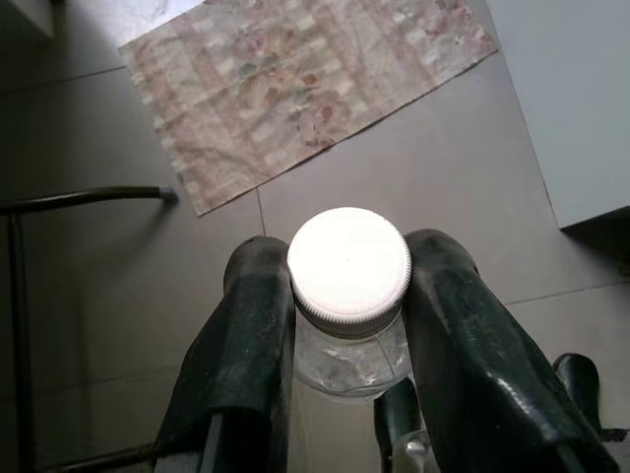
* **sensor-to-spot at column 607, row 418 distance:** 63 centimeters
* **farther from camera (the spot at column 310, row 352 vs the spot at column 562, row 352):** the spot at column 562, row 352
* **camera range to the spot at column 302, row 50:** 78 centimeters
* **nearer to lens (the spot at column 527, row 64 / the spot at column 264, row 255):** the spot at column 264, row 255
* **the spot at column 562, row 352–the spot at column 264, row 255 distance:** 72 centimeters
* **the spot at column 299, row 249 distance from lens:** 9 centimeters
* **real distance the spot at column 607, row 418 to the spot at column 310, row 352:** 74 centimeters
